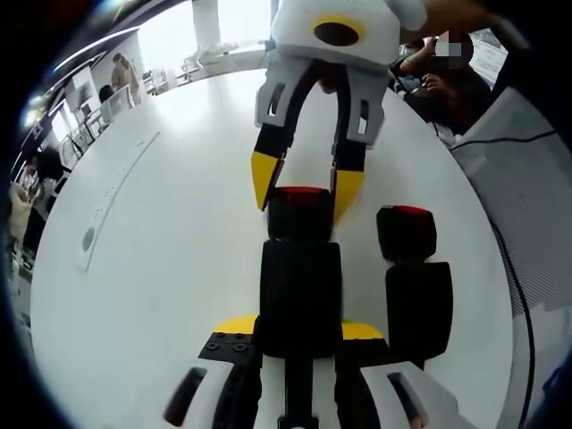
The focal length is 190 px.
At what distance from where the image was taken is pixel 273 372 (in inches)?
3.99

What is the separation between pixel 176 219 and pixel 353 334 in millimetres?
177

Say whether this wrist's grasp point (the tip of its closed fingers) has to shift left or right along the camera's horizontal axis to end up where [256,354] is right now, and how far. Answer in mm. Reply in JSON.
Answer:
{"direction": "left", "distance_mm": 21}

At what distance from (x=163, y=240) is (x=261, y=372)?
142mm

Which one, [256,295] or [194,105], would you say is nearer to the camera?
[256,295]

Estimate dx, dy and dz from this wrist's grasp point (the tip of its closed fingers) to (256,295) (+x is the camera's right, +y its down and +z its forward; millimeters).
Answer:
(-32, -10, 13)

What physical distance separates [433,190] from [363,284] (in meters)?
0.157

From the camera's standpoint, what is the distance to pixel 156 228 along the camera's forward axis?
0.154 meters

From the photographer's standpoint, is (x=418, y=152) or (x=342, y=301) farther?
(x=418, y=152)

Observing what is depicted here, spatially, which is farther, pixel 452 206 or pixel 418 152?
pixel 418 152

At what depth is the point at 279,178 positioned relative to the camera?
0.605ft

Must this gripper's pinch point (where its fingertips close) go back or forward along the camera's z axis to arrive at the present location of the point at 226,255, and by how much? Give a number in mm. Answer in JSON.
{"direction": "forward", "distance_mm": 28}

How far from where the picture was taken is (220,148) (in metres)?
0.213

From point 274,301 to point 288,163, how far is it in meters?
0.147

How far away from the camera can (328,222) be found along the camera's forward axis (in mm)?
139

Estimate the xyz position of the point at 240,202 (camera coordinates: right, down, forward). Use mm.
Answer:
(-50, -24, 169)

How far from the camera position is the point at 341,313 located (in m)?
0.121

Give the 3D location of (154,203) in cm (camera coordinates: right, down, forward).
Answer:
(-16.0, -2.8, 17.0)

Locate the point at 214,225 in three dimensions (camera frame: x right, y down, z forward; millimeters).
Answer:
(-72, -2, 156)

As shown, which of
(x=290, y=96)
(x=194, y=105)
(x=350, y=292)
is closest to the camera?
(x=290, y=96)

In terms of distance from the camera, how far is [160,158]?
8.35 inches

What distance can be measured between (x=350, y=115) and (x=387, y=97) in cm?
36.5

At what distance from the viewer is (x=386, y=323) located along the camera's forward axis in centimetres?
11.6

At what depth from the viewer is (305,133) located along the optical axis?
227 mm

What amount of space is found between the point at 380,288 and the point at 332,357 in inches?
2.50

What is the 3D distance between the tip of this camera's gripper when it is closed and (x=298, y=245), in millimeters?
48

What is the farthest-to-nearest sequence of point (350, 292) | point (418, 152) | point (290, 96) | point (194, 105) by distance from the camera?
point (194, 105)
point (418, 152)
point (350, 292)
point (290, 96)
